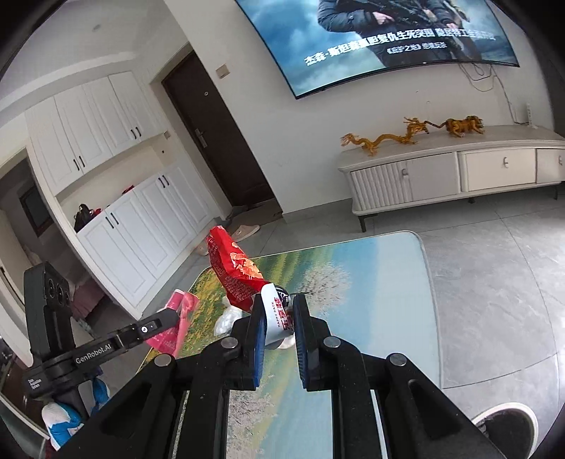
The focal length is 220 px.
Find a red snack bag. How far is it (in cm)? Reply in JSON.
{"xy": [236, 271], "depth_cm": 14.3}
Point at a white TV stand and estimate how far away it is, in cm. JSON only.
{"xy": [444, 166], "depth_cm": 77.3}
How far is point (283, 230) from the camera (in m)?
1.68
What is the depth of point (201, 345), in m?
0.38
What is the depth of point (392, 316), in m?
0.26
